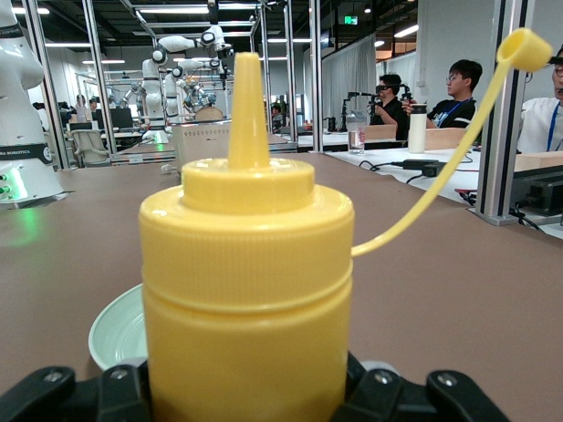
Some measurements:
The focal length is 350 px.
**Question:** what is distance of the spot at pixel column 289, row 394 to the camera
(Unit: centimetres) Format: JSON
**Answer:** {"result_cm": 8.5}

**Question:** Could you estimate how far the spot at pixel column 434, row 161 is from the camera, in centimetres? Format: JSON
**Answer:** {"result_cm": 111.7}

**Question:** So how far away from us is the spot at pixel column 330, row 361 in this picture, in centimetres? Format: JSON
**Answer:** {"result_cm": 9.1}

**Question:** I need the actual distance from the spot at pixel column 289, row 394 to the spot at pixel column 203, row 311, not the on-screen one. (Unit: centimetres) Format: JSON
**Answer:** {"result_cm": 3.0}

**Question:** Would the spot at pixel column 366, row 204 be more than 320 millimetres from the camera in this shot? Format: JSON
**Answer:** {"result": true}

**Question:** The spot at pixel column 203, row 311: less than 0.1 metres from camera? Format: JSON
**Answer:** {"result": true}

